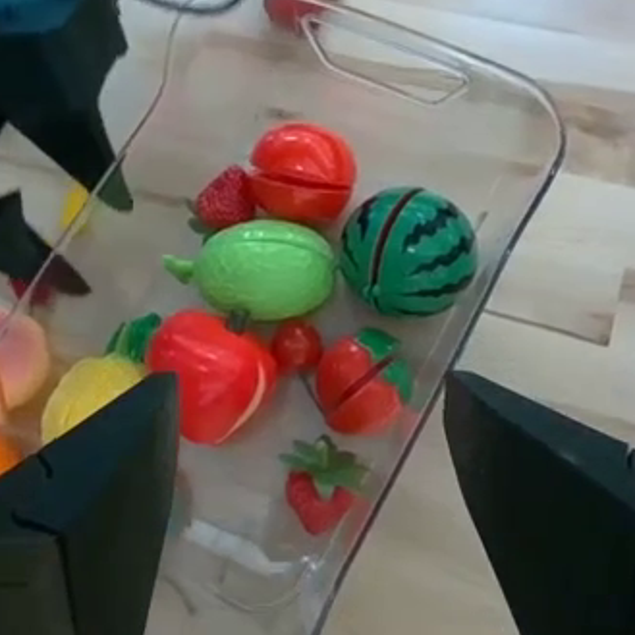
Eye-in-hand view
1. For the next grasp on the watermelon, shift left or shift right? Reply in plain English.
That's right.
2. Where does the green fruit seen at 261,271 sit, left or right, with respect to the gripper? Reply in plain English.
Left, I think.
3. How much space is there between your fingertips and the tomato seen at 303,174? Reply in plain English.
Distance is 207 millimetres.
4. The green fruit seen at 261,271: how far in front of the fingers, along the direction the hand points? Reply in plain English.
Approximately 176 millimetres.
5. How far is the watermelon in front of your fingers, counting only the direction they point? Reply in plain English.
Around 168 millimetres to go.
